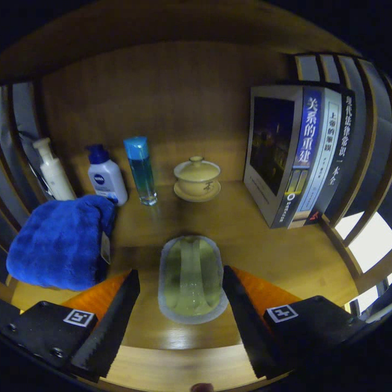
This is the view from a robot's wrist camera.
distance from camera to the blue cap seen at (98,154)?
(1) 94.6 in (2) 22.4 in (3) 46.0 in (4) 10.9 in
4
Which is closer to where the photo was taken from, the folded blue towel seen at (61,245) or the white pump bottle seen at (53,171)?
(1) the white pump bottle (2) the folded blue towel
2
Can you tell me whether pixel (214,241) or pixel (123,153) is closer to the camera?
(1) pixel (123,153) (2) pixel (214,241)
2
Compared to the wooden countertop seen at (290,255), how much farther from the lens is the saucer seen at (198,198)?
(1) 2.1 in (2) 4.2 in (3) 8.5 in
2
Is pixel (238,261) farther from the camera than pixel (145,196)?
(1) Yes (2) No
2
